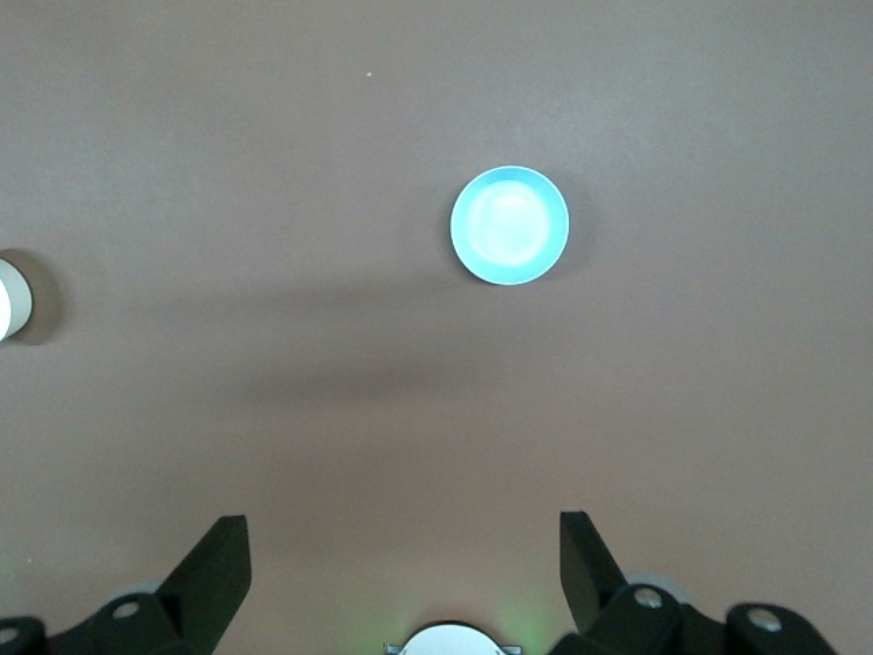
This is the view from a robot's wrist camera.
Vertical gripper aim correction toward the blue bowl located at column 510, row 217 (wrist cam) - up
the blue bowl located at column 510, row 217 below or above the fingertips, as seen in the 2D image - above
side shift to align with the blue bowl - 0.091 m to the right
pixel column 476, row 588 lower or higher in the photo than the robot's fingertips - lower
